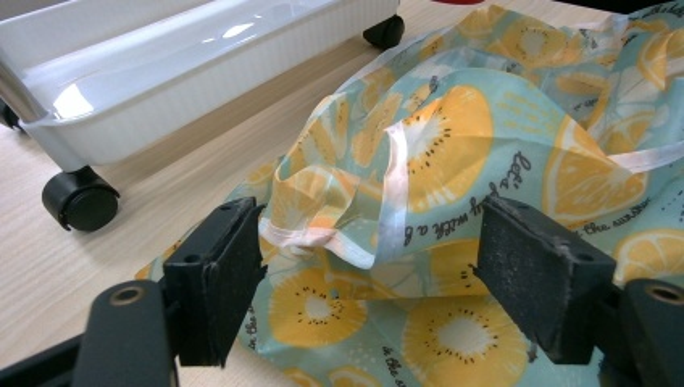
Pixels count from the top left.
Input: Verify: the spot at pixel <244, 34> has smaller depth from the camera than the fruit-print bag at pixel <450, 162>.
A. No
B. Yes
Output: A
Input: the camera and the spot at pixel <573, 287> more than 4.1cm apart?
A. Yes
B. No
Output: A
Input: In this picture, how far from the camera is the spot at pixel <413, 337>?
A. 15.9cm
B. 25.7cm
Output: A
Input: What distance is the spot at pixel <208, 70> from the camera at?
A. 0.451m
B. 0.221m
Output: B
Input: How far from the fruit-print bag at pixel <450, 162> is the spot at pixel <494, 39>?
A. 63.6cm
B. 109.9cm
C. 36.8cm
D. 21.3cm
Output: D
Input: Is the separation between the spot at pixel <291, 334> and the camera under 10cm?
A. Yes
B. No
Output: B
